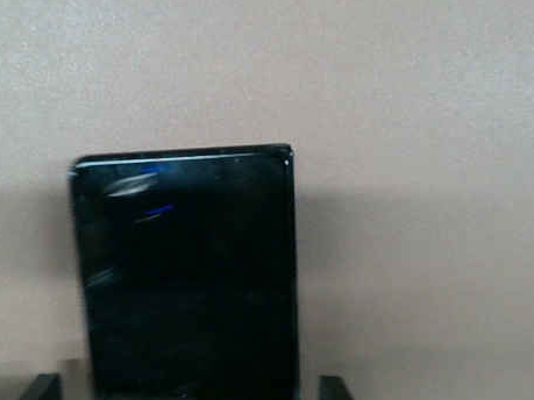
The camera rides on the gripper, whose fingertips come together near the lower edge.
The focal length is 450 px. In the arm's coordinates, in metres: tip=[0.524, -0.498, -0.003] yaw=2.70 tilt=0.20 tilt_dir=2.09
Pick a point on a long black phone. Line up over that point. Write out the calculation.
Long black phone: pixel (185, 231)
Where the gripper would land: (190, 387)
Error right in the picture ≈ -0.001 m
Error up in the picture ≈ 0.064 m
Picture right, in the arm's axes = (cos(yaw), sin(yaw)) = (cos(2.70), sin(2.70)) = (-0.904, 0.427)
Picture up, in the arm's axes = (-sin(yaw), cos(yaw)) = (-0.427, -0.904)
Move = error right × picture right + error up × picture up = -0.001 × (-0.904, 0.427) + 0.064 × (-0.427, -0.904) = (-0.026, -0.058) m
New position = tip + move = (0.524, -0.498) + (-0.026, -0.058) = (0.498, -0.556) m
Distance to move = √((-0.026)² + (-0.058)²) = 0.064 m
Lined up before the move (within 0.02 m)? 0.064 ≥ 0.02, so no
